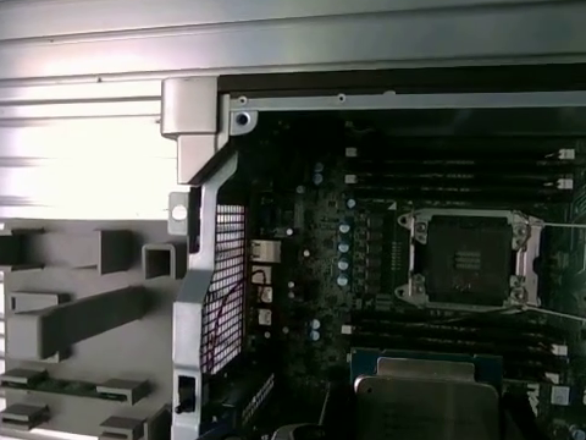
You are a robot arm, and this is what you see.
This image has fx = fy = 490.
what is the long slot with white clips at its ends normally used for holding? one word memory
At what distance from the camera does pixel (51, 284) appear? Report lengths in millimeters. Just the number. 452
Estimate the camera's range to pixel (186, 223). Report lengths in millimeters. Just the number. 266
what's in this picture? an open computer chassis with a dark motherboard inside, sitting on a ribbed metal surface beside a grey fixture with raised holders.
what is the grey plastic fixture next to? it's next to the left side of the open computer case.
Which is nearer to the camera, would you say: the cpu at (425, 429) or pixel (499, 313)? cpu at (425, 429)
